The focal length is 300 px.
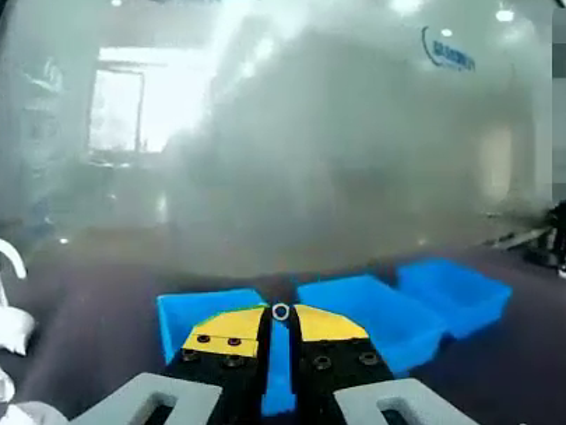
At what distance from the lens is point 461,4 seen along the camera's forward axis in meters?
0.585

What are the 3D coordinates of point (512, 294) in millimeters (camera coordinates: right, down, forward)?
(457, 178, 450)

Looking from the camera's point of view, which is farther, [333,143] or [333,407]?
[333,143]

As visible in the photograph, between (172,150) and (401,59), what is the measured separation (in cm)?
50.5

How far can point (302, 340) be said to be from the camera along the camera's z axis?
0.289 ft

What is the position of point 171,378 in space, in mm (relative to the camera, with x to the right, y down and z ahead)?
(-30, 45, 67)

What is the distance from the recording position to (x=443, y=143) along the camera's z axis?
0.629 m

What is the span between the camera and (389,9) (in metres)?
0.514

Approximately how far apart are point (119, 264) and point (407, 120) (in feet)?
2.071

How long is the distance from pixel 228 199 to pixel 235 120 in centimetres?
13.0

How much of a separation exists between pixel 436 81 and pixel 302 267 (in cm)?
52.8

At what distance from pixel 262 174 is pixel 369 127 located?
0.769ft

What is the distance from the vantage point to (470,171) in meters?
0.681

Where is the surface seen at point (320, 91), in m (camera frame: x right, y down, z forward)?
(0.069, -0.217, 0.503)

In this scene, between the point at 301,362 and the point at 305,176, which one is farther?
the point at 305,176

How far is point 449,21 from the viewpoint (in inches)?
22.69

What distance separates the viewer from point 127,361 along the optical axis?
0.274 metres

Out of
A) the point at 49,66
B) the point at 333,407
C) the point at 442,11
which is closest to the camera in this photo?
the point at 333,407

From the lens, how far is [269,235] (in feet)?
1.725

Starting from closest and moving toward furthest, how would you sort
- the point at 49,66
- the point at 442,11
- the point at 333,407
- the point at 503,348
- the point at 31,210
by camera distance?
the point at 333,407
the point at 503,348
the point at 49,66
the point at 31,210
the point at 442,11

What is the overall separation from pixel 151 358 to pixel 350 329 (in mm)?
293

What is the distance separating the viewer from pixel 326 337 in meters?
0.088
